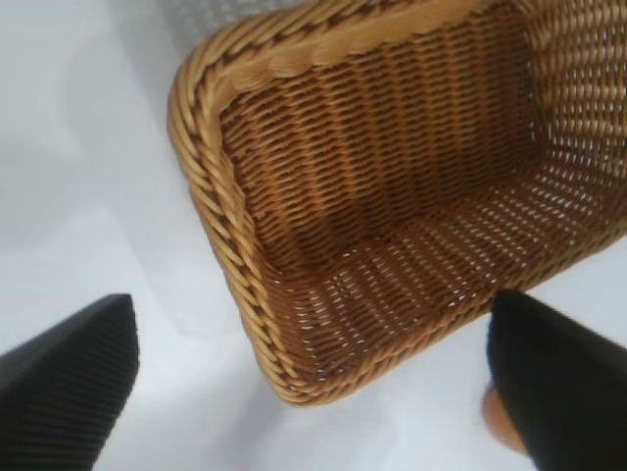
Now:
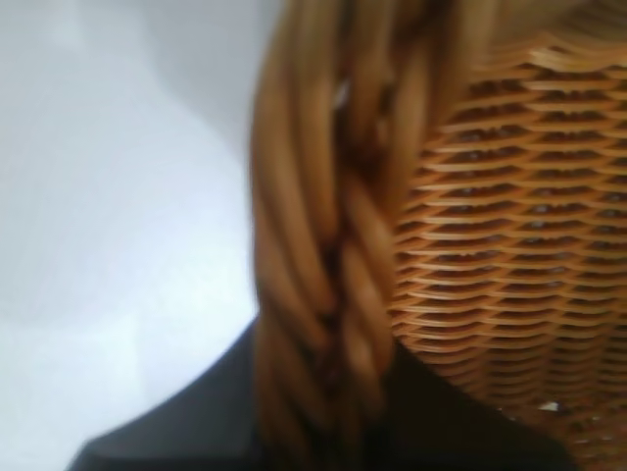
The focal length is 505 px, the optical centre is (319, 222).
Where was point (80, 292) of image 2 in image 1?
[102, 259]
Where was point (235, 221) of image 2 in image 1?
[171, 195]
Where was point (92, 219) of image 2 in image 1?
[97, 216]
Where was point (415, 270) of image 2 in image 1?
[269, 186]
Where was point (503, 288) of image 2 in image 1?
[316, 183]
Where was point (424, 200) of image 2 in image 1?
[259, 151]
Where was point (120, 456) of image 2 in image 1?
on the gripper
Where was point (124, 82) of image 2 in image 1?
[94, 141]
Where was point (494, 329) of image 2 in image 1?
[323, 206]
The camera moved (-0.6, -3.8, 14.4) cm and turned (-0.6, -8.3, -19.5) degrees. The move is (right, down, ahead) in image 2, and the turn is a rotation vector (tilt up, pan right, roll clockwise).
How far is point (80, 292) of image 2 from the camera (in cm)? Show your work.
Match in image 1: (102, 259)
Lens distortion: small
Corrected for the turn = (102, 259) rotated by (0.6, 8.3, 19.5) degrees = (184, 193)
Disparity in x = 184 - 80 = 104 px
Pixels from centre = 184 - 319 = -135 px
Depth = (focal length * move right - pixels from centre * move ahead) / disparity = (505 * (-0.6) - (-135) * 14.4) / 104 = (-303 - (-1944)) / 104 = 1641 / 104 = 15.8 cm
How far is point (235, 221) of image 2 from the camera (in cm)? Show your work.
Match in image 1: (171, 195)
Lens distortion: small
Corrected for the turn = (171, 195) rotated by (0.6, 8.3, 19.5) degrees = (264, 156)
Disparity in y = 156 - 221 = -65 px
Pixels from centre = 156 - 222 = -66 px
Depth = (focal length * move down - pixels from centre * move ahead) / disparity = (505 * (-3.8) - (-66) * 14.4) / (-65) = (-1919 - (-950.4)) / (-65) = -968.6 / (-65) = 14.9 cm
